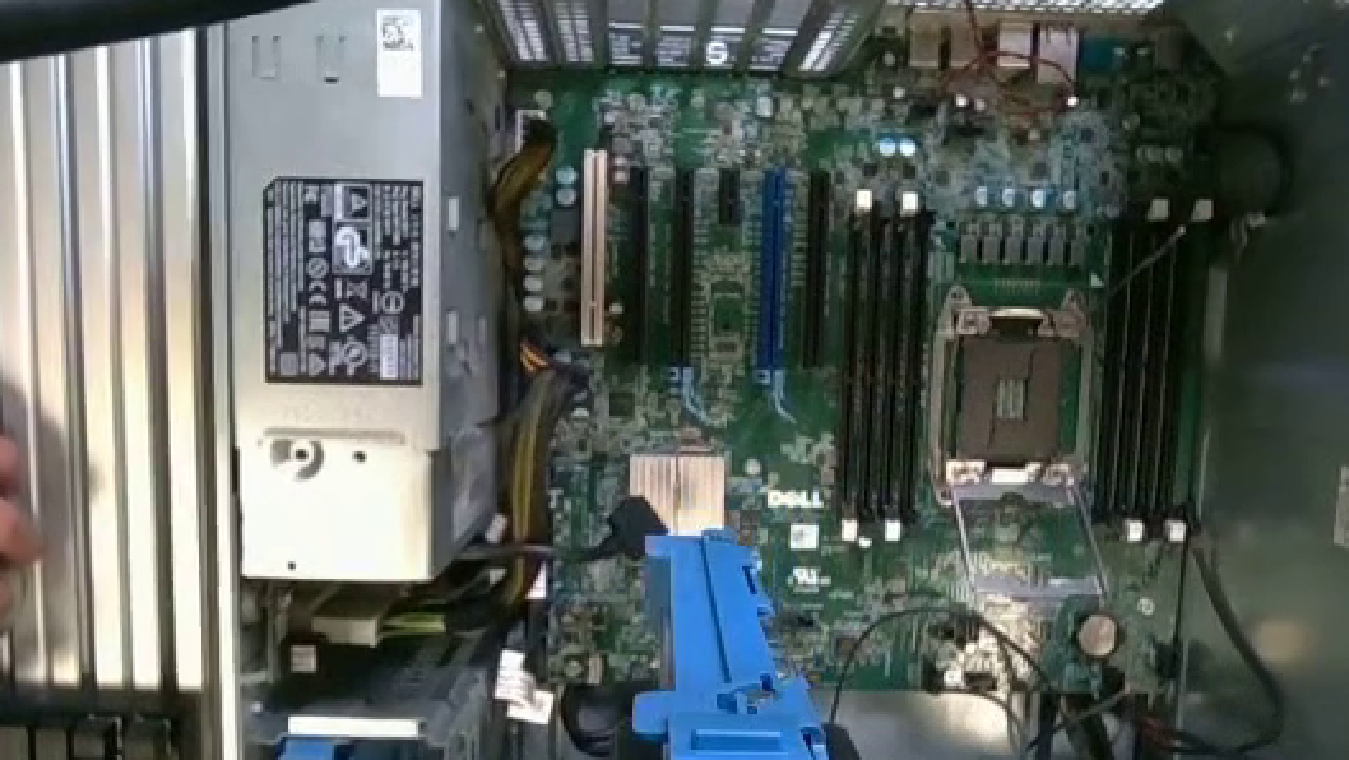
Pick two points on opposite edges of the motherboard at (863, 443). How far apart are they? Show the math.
Real size ≈ 29.5 cm
Edges: (863, 65), (863, 687)
Size in the image = 687 - 65 = 622 px
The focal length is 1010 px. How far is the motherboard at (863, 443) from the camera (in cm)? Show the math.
Depth = focal length × real size / size in the image = 1010 × 29.5 / 622 = 47.9 cm
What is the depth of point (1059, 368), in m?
0.47
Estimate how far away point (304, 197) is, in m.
0.31
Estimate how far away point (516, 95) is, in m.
0.45
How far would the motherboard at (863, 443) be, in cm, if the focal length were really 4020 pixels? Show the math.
Depth = focal length × real size / size in the image = 4020 × 29.5 / 622 = 190.7 cm
